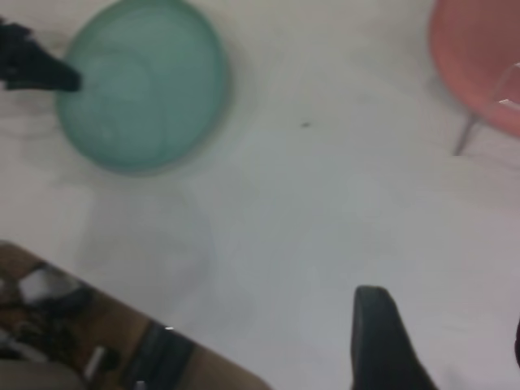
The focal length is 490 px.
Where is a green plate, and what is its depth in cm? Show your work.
Position in the image: (149, 57)
Opposite edges: (82, 86), (226, 86)
Apparent span = 226 - 82 = 144 px
Actual span ≈ 16.9 cm
Distance = focal length · actual span / apparent span = 490 · 16.9 / 144 = 57.5 cm
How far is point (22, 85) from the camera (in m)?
0.51
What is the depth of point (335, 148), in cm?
49.7
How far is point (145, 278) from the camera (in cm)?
49.5
